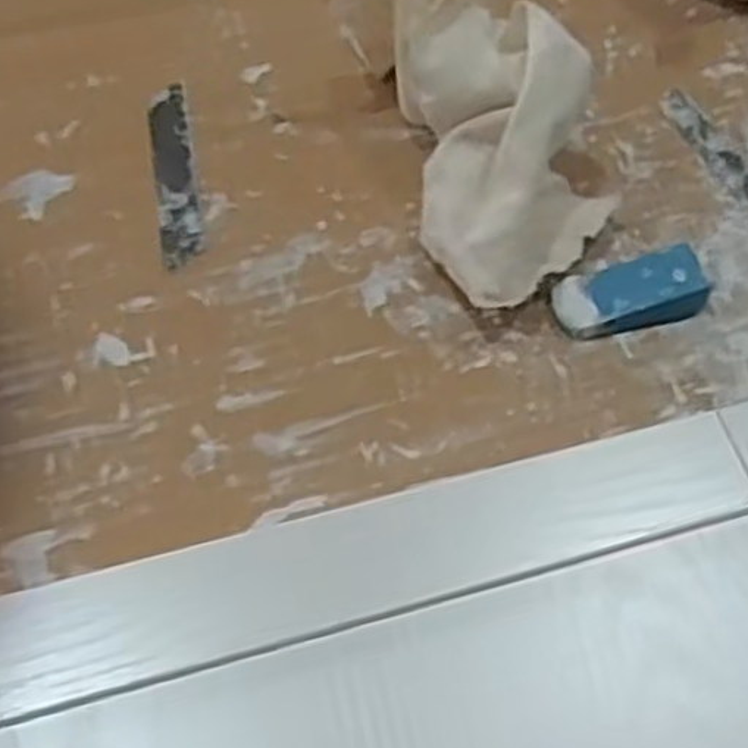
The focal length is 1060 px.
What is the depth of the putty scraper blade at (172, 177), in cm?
44.5
